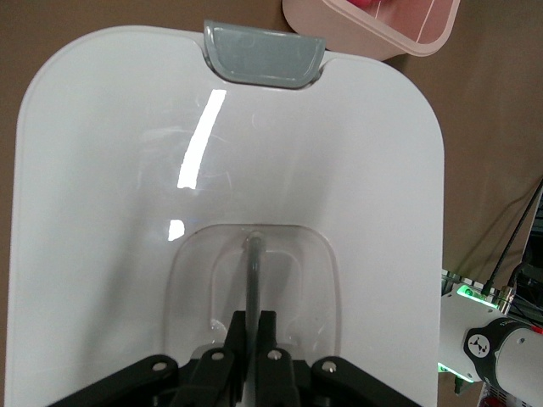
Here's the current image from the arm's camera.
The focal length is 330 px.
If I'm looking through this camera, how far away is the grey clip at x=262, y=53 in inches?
6.3

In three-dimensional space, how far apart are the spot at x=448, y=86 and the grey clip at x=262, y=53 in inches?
24.4

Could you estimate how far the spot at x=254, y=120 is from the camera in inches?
6.7

